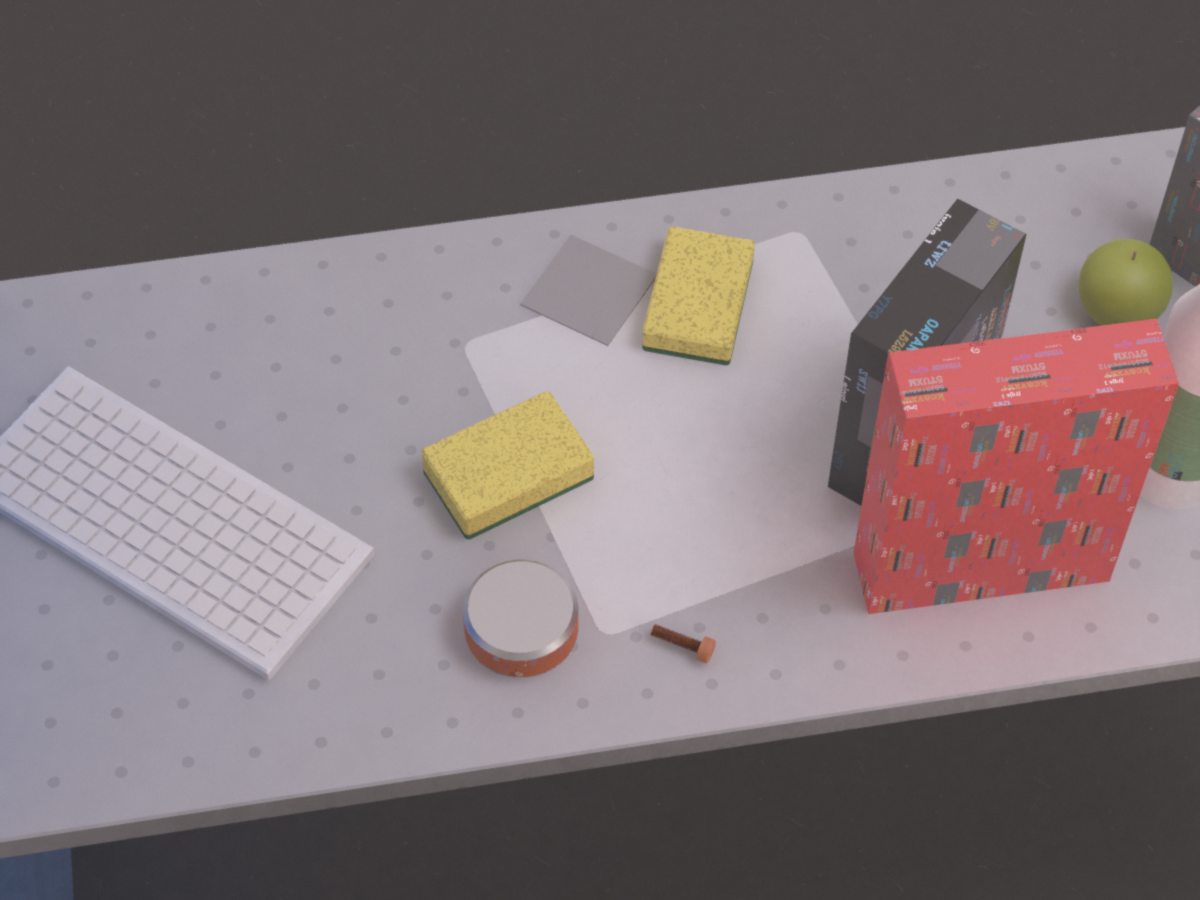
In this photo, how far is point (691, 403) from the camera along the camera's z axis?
1973mm

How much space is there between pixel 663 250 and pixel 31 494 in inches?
21.13

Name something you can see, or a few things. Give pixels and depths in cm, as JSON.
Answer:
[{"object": "sponge", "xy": [508, 464], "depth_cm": 190.2}, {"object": "box", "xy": [1009, 463], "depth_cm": 171.7}]

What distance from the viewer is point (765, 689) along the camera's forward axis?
183.4 cm

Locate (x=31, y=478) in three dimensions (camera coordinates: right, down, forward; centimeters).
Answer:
(-43.5, 2.2, 191.2)

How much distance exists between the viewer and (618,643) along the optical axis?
1855 mm

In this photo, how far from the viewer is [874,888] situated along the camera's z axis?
240.2 cm

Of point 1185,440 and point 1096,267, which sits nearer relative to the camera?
point 1185,440

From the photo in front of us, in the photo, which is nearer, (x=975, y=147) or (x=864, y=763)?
(x=864, y=763)

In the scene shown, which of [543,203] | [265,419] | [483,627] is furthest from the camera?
[543,203]

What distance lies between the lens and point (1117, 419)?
169.1 centimetres

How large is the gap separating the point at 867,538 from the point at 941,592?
0.075 meters

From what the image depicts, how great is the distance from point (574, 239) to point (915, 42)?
3.509ft

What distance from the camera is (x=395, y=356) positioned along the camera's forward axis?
199.7cm

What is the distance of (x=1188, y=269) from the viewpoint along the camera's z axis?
6.660ft

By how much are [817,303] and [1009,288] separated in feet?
0.712

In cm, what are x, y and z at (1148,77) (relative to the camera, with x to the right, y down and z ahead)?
(65.3, -44.3, 297.0)

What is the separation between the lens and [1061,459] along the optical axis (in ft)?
5.655
